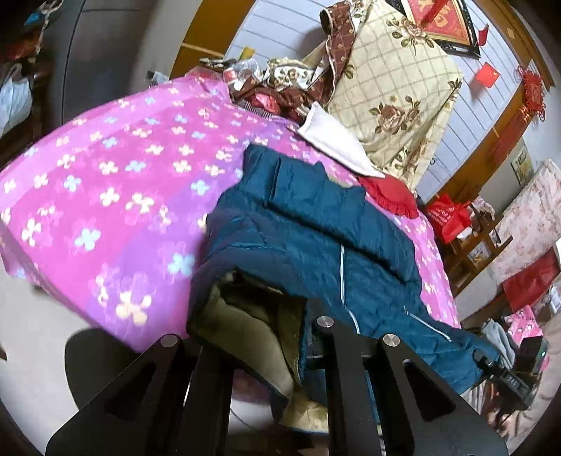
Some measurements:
### Which has the larger distance to the camera, pixel <409, 228> or pixel <174, 141>? Tell me briefly.
Pixel <409, 228>, I'd say.

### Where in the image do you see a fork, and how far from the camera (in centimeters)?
I can't spot any fork.

### Checking: how far is the jacket near <315, 228> from pixel <237, 352> (centimeters)? Tell me briefly.
~36.5 centimetres

### Pixel <271, 68> vs pixel <224, 354>: is the first one nearer the camera?
No.

### Where in the image do you see the pink bed, and how far from the camera (in centimeters)?
<105, 182>, 28.0 centimetres

